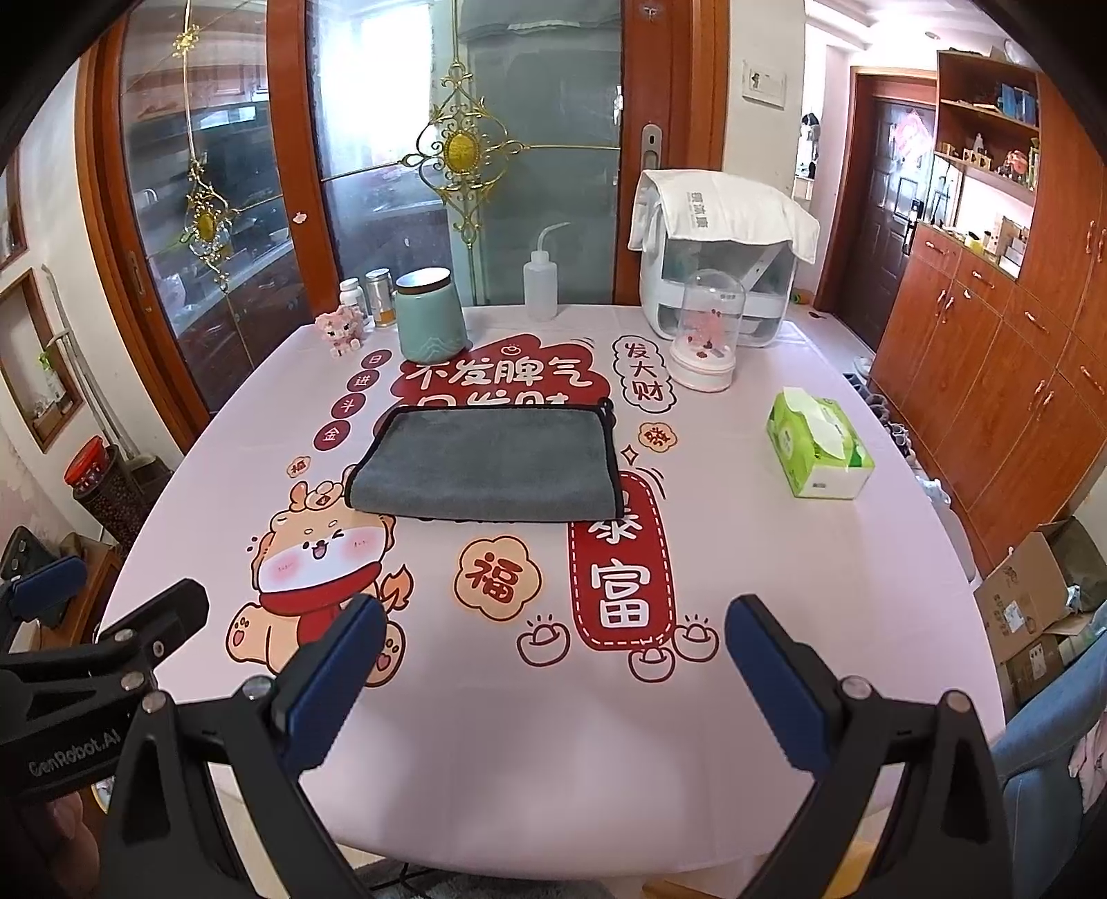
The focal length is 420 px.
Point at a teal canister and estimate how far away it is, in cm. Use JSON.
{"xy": [428, 307], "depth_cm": 58.3}
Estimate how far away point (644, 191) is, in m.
0.61
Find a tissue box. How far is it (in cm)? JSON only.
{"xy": [824, 457], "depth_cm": 41.2}
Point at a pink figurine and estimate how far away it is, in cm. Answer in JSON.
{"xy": [340, 326], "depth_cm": 66.8}
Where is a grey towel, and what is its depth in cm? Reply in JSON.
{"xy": [467, 463], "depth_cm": 47.3}
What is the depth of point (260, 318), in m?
0.86
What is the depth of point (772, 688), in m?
0.08
